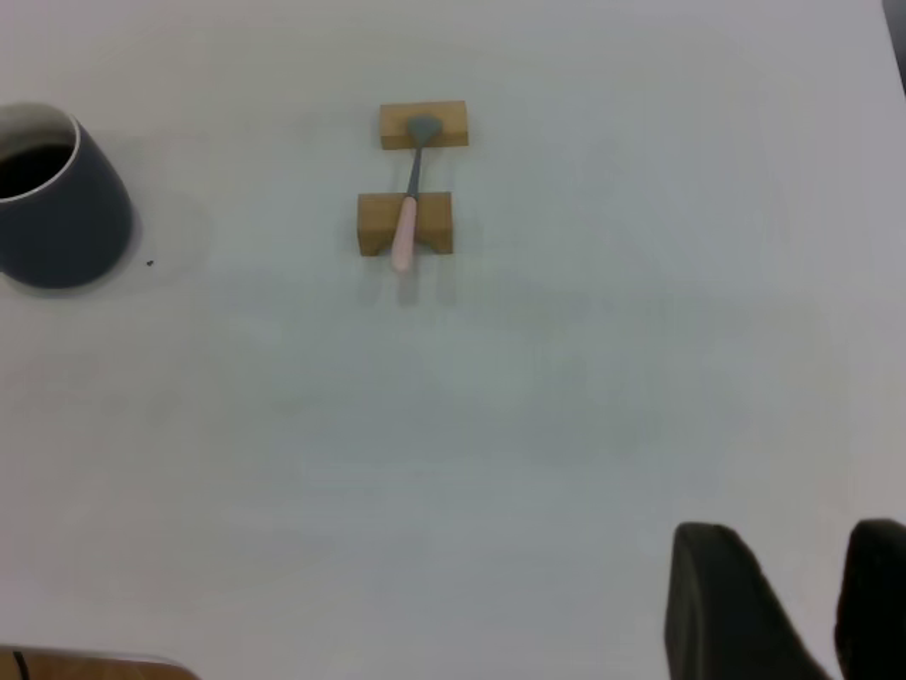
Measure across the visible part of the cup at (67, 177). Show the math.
Physical size: about 10.6 cm
Edge pixels: (67, 114), (67, 288)
Size in the image = 288 - 114 = 174 px
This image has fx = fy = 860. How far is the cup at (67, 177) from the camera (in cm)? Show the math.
Depth = focal length * physical size / size in the image = 860 * 10.6 / 174 = 52.4 cm
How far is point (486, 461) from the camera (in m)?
0.49
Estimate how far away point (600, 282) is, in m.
0.55
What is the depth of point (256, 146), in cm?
59.6
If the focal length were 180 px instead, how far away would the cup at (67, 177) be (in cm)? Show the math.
Depth = focal length * physical size / size in the image = 180 * 10.6 / 174 = 11.0 cm
